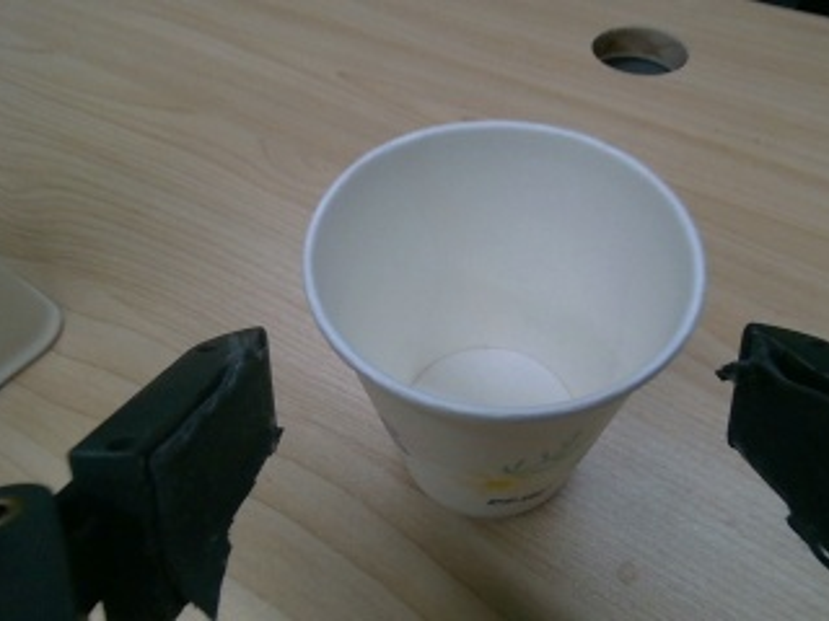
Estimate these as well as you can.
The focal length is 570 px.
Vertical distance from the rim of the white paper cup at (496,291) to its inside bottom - 8 cm
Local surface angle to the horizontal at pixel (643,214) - 81 degrees
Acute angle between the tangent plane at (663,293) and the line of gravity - 7 degrees
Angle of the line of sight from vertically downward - 37 degrees
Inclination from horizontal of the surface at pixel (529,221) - 84 degrees
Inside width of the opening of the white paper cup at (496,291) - 7 cm
